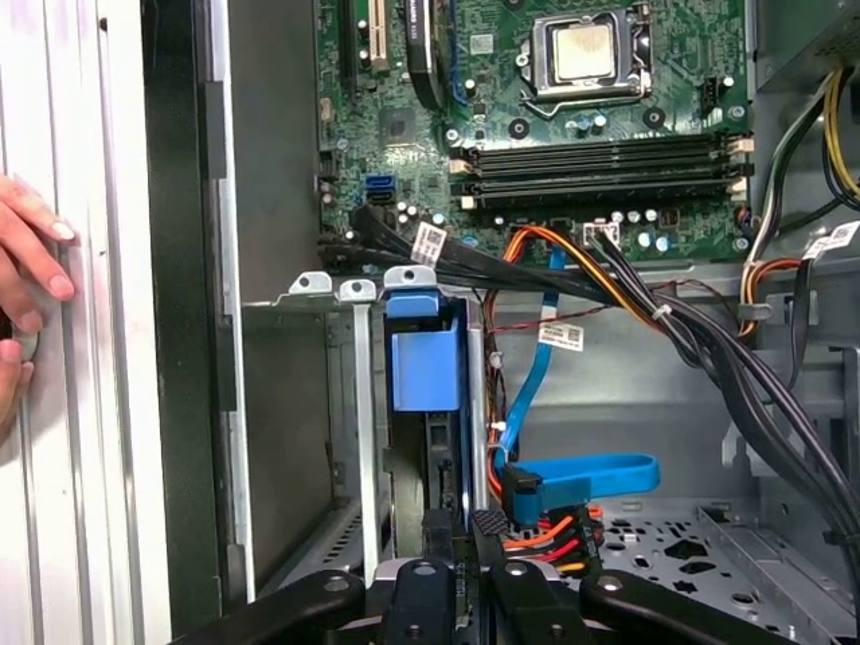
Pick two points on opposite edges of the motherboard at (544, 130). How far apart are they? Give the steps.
Physical size ≈ 24.5 cm
Edge pixels: (320, 130), (749, 130)
Apparent size = 749 - 320 = 429 px
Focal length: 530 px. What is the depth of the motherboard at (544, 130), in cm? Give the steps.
Distance = focal length · physical size / apparent size = 530 · 24.5 / 429 = 30.3 cm
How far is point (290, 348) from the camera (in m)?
0.278
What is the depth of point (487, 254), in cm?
24.6
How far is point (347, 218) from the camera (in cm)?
32.1
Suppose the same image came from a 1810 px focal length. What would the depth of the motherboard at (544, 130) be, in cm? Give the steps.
Distance = focal length · physical size / apparent size = 1810 · 24.5 / 429 = 103.4 cm
